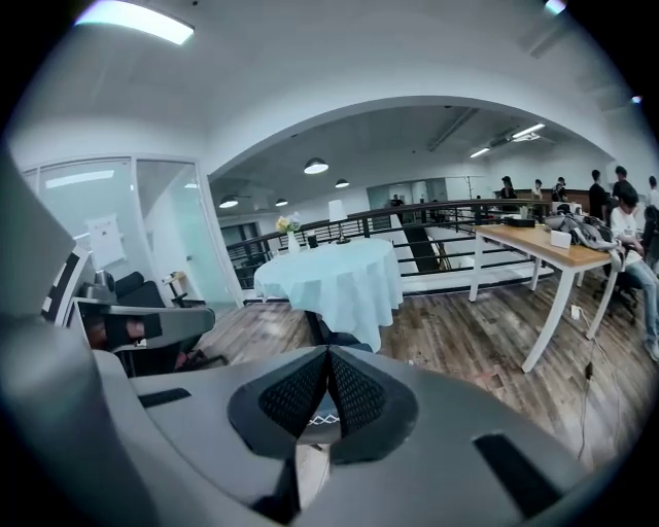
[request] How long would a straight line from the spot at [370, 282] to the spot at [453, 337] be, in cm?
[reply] Close to 93.1 cm.
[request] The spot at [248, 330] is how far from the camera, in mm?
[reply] That's 1662 mm.
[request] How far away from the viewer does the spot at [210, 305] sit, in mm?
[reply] That's 2516 mm.
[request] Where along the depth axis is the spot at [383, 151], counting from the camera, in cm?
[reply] Depth: 474.5 cm.
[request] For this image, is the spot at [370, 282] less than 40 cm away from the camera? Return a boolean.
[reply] false
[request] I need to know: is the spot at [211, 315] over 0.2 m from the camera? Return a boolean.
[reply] false
